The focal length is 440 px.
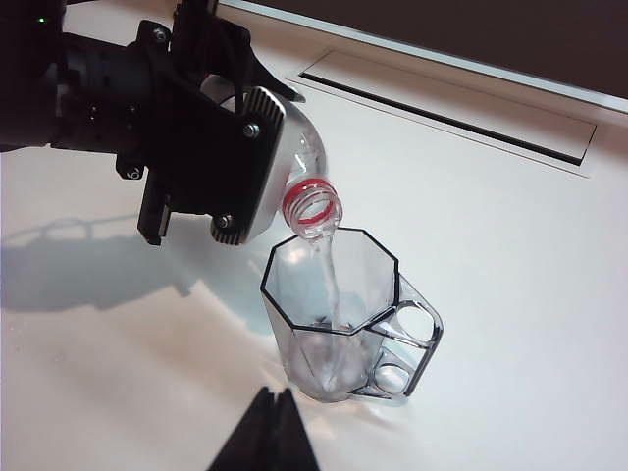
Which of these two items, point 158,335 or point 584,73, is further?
point 584,73

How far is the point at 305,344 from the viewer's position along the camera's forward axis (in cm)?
25.1

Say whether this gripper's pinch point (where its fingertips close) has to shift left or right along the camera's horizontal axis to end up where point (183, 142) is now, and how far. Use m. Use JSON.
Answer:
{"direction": "left", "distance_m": 0.057}

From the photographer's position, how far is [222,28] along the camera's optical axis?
0.231 m

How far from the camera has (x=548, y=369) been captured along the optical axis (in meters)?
0.322

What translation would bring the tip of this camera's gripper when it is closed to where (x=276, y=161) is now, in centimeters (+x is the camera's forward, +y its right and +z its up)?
(10.3, -1.0, 7.0)

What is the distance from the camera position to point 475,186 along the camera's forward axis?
0.460 metres

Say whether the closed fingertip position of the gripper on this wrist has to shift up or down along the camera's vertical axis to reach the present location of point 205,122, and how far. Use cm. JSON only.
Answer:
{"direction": "up", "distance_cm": 8.9}

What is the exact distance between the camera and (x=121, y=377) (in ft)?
1.052

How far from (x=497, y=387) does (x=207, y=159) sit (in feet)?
0.819

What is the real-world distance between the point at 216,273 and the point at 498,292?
0.780 ft

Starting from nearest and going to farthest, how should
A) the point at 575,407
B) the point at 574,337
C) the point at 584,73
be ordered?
the point at 575,407 → the point at 574,337 → the point at 584,73

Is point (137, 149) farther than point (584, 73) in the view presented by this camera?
No

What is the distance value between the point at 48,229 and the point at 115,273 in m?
0.096

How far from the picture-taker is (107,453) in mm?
285

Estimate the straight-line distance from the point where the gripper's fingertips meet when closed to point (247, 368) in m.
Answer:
0.240

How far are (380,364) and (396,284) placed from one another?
0.081m

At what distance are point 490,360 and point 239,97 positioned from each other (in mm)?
256

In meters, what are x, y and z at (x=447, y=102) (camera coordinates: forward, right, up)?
(0.571, 0.164, 0.168)

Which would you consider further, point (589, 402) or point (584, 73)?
point (584, 73)

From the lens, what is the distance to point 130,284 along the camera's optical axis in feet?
1.242

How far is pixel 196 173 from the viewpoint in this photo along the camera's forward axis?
0.712ft

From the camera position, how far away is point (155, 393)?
0.312 metres

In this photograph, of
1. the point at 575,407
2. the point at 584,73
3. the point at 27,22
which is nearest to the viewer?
the point at 27,22

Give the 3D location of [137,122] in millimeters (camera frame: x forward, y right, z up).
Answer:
(224, -91, 56)

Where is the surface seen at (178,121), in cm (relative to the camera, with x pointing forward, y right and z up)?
(21.6, -6.8, 5.5)

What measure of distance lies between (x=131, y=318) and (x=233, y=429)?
0.414 feet
